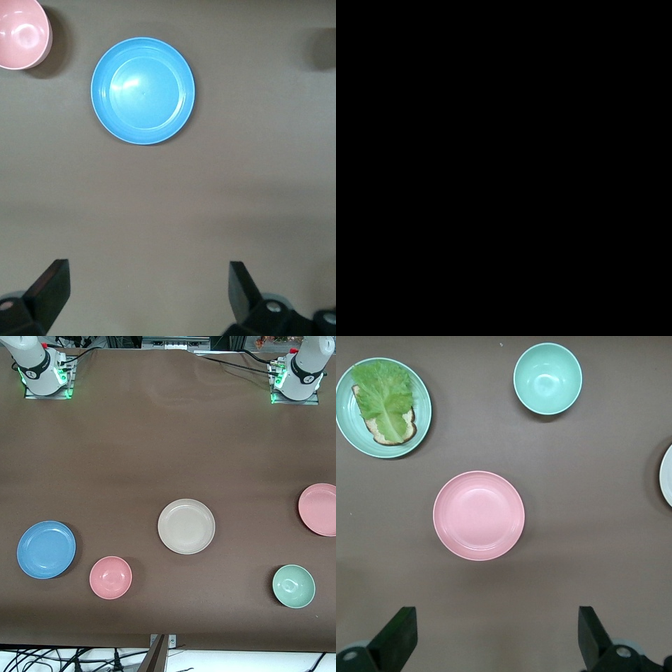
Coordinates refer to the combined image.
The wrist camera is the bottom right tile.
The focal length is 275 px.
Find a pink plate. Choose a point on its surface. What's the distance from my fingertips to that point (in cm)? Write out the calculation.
Where the fingertips would meet: at (498, 612), depth ≈ 16.4 cm
Pink plate: at (477, 515), depth ≈ 61.7 cm
Ahead = object depth − fingertip depth = 61.7 − 16.4 = 45.3 cm
Right of the fingertips ≈ -7.5 cm
Down from the fingertips ≈ -4.8 cm
Straight-line distance = √(ahead² + right² + down²) = √(45.3² + (-7.5)² + (-4.8)²) = 46.2 cm
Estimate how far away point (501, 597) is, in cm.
64.6
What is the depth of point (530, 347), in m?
0.572
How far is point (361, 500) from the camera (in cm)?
61.0
